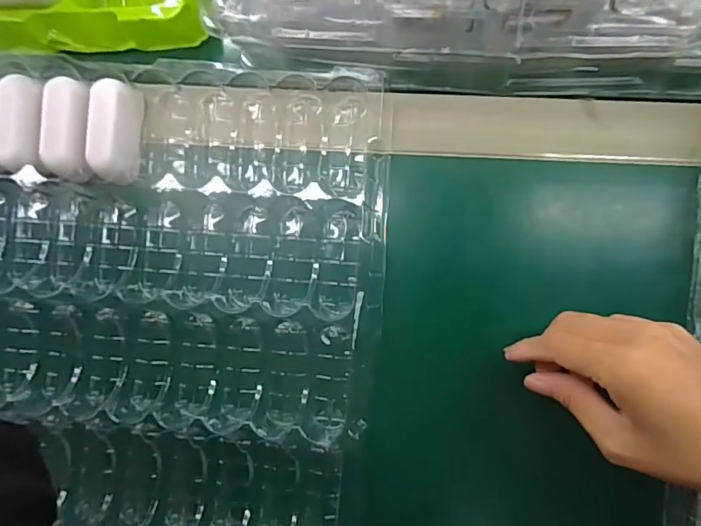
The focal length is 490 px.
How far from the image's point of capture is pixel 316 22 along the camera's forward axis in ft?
0.947

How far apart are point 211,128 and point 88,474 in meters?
0.249

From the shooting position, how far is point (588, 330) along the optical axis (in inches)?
9.64

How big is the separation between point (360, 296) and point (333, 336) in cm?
4.0

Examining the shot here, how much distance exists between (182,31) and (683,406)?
370 millimetres

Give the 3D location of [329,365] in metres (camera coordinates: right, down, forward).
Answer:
(-0.013, 0.068, 0.325)

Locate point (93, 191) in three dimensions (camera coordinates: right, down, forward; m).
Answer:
(-0.172, -0.047, 0.361)

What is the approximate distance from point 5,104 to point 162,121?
9.3 centimetres

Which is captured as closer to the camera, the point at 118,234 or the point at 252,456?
the point at 252,456

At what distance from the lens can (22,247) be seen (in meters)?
0.368

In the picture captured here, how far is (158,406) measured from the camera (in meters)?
0.341

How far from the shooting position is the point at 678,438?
0.204 meters

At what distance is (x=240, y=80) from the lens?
0.329 meters

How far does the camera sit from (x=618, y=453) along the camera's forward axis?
0.226 metres

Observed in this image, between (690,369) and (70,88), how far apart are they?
39.4 centimetres

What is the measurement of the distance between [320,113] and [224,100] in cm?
6.7

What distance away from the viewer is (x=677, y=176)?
0.989ft

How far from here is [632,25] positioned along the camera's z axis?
0.280 m

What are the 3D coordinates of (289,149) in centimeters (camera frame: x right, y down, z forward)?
(-3.9, -7.5, 34.0)
